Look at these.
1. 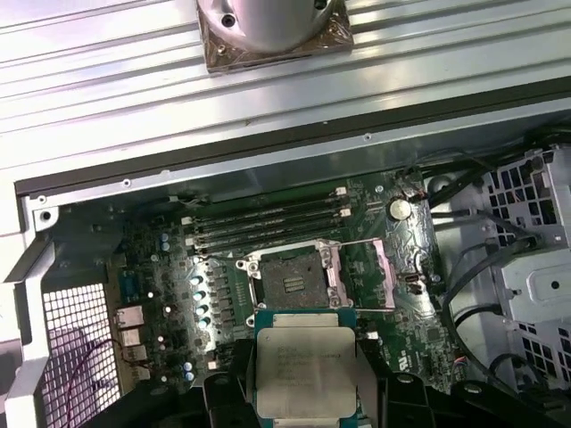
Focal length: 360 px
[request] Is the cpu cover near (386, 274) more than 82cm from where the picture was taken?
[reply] no
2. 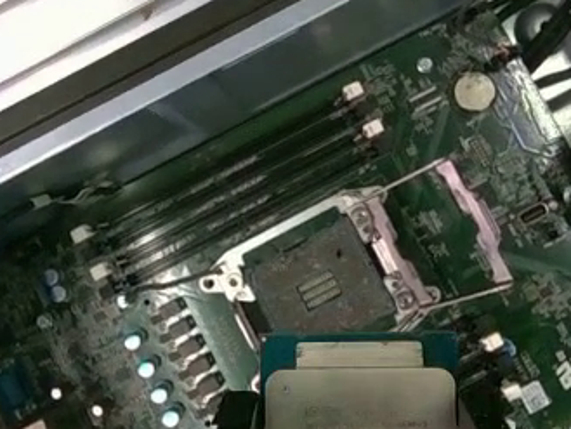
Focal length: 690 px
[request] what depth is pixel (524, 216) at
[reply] 32.6cm
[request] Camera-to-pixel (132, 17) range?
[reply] 37.3cm
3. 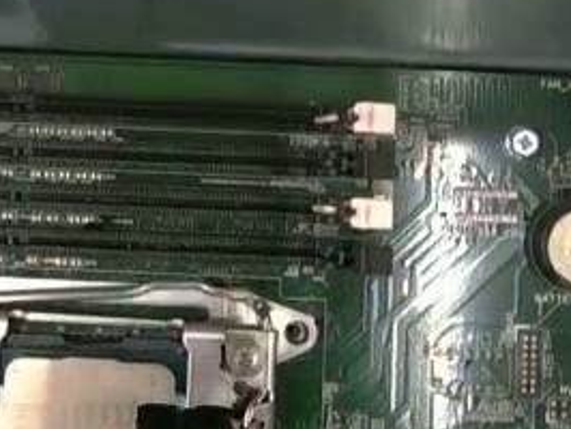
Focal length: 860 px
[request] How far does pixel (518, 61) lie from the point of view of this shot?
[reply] 19.6cm
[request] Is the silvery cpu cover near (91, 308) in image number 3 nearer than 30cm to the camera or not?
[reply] yes
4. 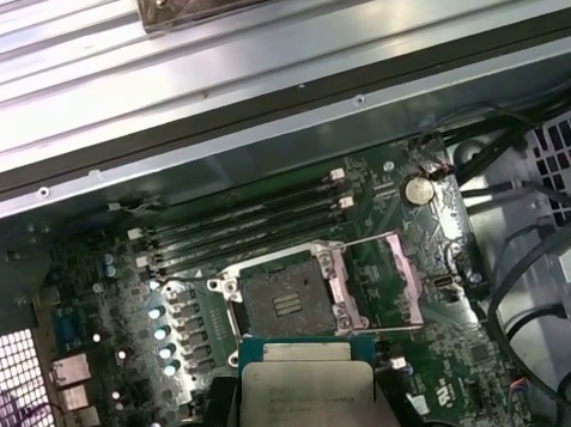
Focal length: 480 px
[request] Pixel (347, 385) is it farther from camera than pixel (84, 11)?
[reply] no
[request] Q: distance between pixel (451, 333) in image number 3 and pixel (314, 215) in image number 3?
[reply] 4.3cm
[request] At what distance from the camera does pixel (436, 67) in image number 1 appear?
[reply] 37.6cm
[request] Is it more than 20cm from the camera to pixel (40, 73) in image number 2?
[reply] yes
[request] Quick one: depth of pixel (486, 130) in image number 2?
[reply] 33.7cm
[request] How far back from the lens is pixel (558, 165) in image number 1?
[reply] 26.4cm
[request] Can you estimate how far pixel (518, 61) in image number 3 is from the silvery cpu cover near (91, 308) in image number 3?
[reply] 11.0cm
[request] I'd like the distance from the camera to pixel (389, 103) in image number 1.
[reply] 37.5cm
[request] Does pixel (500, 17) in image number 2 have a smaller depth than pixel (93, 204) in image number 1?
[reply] no
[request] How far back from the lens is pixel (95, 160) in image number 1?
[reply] 37.6cm
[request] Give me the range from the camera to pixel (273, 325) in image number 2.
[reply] 34.1cm
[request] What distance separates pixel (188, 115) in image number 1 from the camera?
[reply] 37.9cm
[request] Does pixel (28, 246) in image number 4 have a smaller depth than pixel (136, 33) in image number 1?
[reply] yes
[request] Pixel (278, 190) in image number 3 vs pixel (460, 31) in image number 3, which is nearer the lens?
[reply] pixel (460, 31) in image number 3
